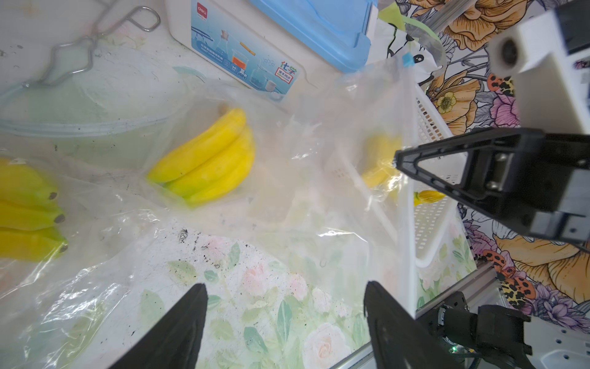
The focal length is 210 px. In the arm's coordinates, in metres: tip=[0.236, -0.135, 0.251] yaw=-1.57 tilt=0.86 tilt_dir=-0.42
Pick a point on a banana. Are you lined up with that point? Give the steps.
Banana: at (210, 164)
Spot straight below the gripper: (218, 261)
Error right in the picture ≈ -0.029 m
Error up in the picture ≈ 0.123 m
Picture right, in the arm's axes = (cos(yaw), sin(yaw)) = (cos(-1.57), sin(-1.57)) = (0.001, -1.000)
Picture up, in the arm's axes = (-sin(yaw), cos(yaw)) = (1.000, 0.001)
Move = error right * picture right + error up * picture up = -0.029 * (0.001, -1.000) + 0.123 * (1.000, 0.001) = (0.123, 0.029) m
Target = tip + move = (0.236, -0.135) + (0.123, 0.029) = (0.359, -0.106) m
Length of the move = sqrt(0.123^2 + 0.029^2) = 0.126 m
Lined up (within 0.02 m)? 0.126 >= 0.02, so no
